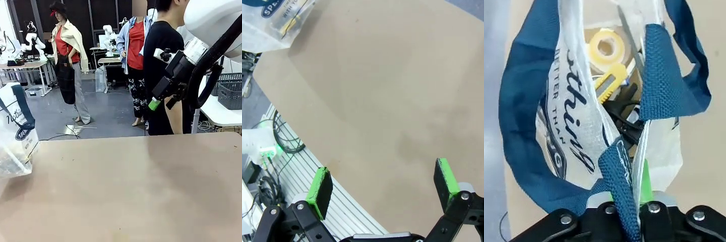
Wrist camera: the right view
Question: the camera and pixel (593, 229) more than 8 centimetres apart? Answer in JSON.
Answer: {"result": true}

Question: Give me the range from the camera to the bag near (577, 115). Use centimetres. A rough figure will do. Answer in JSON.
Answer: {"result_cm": 15}

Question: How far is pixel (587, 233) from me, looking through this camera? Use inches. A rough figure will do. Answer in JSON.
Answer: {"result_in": 4}

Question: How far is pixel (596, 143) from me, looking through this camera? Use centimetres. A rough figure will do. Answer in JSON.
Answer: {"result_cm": 14}

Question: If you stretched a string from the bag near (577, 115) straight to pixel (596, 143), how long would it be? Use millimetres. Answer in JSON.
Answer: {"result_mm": 18}

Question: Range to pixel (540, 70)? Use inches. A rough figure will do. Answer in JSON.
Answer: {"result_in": 7}

